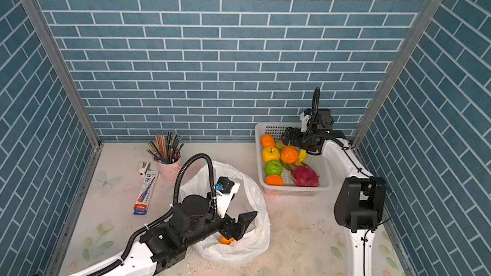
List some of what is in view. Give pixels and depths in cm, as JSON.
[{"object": "yellow fruit", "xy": [271, 153], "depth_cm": 110.3}, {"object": "pink dragon fruit", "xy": [303, 176], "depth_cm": 102.2}, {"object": "green fruit", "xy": [273, 167], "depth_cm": 106.1}, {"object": "coloured pencils bundle", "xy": [161, 147], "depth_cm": 103.0}]
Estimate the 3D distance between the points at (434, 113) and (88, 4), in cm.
109.6
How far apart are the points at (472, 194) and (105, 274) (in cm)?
89.8
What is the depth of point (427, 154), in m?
0.86
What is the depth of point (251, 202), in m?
0.86
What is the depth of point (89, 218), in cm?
99.5
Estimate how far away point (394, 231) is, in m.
1.01
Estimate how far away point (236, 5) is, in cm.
82.8
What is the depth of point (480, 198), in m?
0.68
